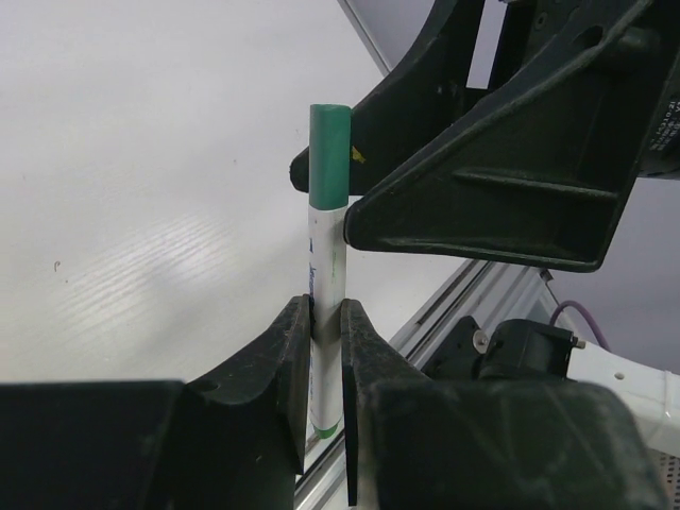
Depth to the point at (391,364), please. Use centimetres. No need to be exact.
9cm.

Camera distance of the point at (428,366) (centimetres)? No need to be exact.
45cm.

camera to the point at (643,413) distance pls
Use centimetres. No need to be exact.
31cm.

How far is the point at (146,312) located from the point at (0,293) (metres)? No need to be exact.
0.09m.

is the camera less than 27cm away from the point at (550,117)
Yes.

